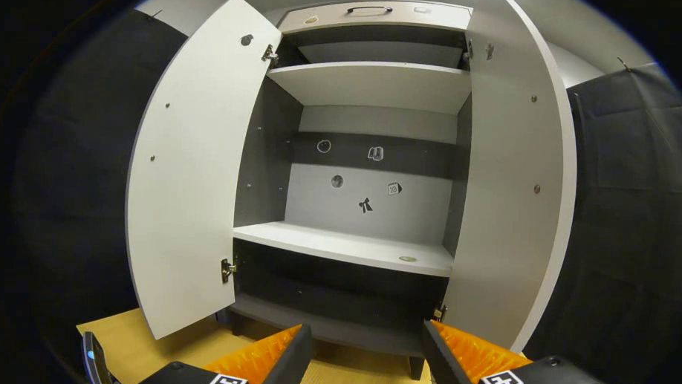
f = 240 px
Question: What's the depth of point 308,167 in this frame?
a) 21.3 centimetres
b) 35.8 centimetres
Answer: b)

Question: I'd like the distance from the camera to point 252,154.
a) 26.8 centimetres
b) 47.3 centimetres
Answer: a)

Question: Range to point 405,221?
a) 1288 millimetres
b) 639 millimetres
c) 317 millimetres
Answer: c)

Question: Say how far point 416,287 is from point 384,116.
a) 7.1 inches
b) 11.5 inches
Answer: b)

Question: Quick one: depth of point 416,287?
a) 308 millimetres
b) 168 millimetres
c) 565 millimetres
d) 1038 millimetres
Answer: a)

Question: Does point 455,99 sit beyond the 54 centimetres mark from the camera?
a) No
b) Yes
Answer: a)

